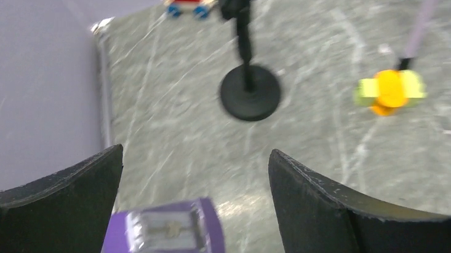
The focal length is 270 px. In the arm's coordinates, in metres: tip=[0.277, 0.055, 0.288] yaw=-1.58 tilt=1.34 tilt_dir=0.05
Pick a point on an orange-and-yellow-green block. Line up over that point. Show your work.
Orange-and-yellow-green block: at (392, 91)
Going straight down, the gripper lands at: (242, 212)
Error right in the picture ≈ 0.231 m
Error up in the picture ≈ 0.163 m
Picture right, in the arm's axes = (cos(yaw), sin(yaw)) = (cos(-1.58), sin(-1.58)) = (-0.009, -1.000)
Picture up, in the arm's axes = (-sin(yaw), cos(yaw)) = (1.000, -0.009)
Move = error right * picture right + error up * picture up = 0.231 * (-0.009, -1.000) + 0.163 * (1.000, -0.009) = (0.161, -0.232) m
Goal = tip + move = (0.277, 0.055) + (0.161, -0.232) = (0.438, -0.177) m
Distance to move = sqrt(0.161^2 + (-0.232)^2) = 0.282 m
Lined up to begin with (within 0.02 m)? 0.282 >= 0.02, so no
